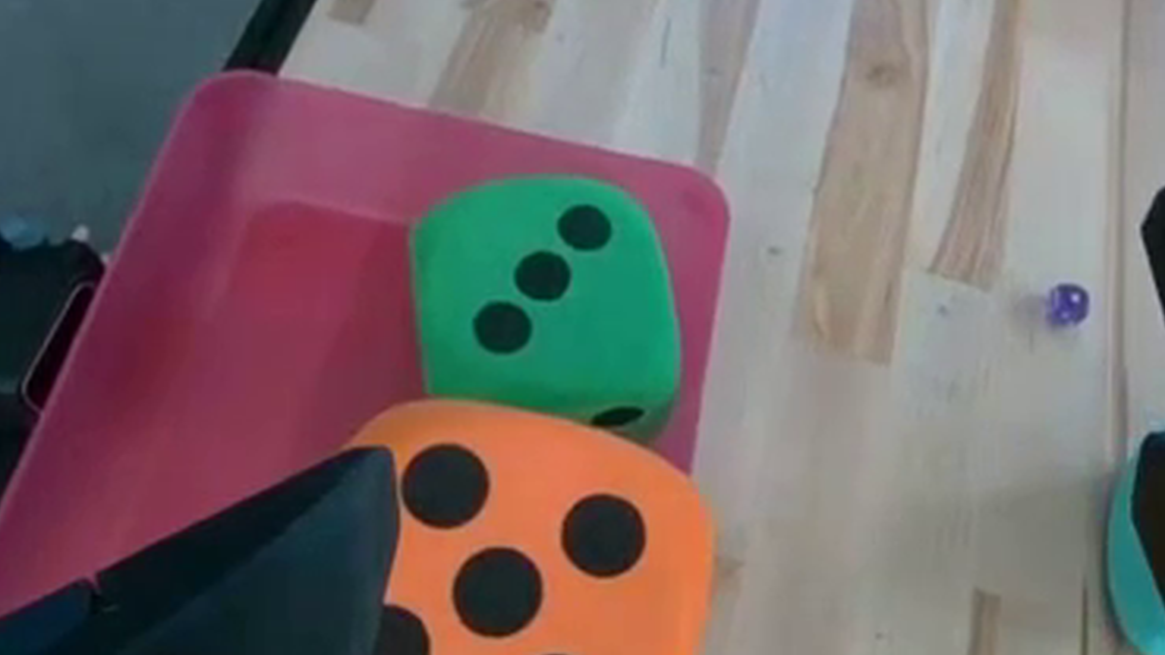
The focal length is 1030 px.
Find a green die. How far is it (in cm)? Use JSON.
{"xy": [543, 272], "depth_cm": 31.3}
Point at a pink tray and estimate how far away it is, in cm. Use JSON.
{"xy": [247, 344], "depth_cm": 37.1}
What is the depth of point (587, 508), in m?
0.205
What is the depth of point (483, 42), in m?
0.448
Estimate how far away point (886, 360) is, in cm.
41.6
